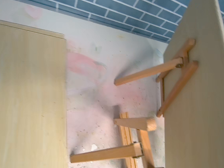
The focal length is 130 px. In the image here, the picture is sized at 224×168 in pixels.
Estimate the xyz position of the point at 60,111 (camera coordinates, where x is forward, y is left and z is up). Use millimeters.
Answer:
(386, 151, -76)

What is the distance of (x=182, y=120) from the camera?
35.4 cm

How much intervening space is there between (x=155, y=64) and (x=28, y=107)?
538mm

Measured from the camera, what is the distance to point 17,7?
0.458 m

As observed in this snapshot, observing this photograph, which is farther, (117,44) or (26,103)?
(117,44)

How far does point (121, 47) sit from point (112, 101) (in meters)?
0.236

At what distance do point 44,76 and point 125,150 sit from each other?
0.317 meters

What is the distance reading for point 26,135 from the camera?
0.330 m

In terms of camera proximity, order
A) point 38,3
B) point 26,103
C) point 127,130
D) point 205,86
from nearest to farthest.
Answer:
point 205,86, point 26,103, point 127,130, point 38,3

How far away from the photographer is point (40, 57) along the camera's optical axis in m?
0.426

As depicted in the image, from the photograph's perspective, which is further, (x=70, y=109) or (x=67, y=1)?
(x=67, y=1)

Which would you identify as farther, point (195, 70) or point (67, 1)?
point (67, 1)

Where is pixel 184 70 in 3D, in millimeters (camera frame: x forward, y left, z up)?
(355, -194, 31)

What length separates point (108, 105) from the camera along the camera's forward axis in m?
0.466

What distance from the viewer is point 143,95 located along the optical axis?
0.551 m

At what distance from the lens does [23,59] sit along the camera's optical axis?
1.320ft

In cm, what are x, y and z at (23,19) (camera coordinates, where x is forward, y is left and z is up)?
(45.3, 28.0, 19.0)

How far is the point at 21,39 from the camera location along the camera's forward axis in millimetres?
423

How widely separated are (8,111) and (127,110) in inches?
13.97

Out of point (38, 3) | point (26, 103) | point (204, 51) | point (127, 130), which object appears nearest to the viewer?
point (204, 51)

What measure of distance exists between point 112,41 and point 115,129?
343 mm

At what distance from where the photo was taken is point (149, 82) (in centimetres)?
59.2

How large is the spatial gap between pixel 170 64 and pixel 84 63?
0.285 metres
